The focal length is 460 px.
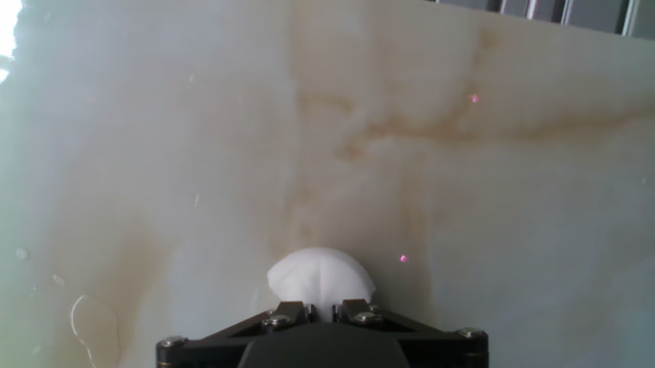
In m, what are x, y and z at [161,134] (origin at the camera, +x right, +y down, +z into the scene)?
(-0.103, -0.028, 0.281)

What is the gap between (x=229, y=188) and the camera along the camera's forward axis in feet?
0.923

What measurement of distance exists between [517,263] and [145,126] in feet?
0.789

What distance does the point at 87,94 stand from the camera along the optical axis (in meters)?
0.280

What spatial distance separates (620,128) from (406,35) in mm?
143

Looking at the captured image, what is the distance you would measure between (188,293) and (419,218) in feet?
0.483

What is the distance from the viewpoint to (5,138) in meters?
0.279

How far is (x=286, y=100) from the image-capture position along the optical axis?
0.924ft

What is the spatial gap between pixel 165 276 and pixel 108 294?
0.116ft

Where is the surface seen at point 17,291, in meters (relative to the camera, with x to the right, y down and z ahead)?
(-0.188, 0.067, 0.279)

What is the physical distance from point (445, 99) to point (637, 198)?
0.433 feet

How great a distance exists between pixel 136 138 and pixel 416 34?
0.594 ft

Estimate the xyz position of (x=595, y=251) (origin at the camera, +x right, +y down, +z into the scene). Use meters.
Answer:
(0.161, 0.044, 0.284)

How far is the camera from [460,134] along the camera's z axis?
0.283 meters

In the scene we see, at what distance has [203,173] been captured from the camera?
28.1 cm

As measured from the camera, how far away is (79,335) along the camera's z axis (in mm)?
279

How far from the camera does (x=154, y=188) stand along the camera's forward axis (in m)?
0.281

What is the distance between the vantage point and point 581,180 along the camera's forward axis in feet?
0.931
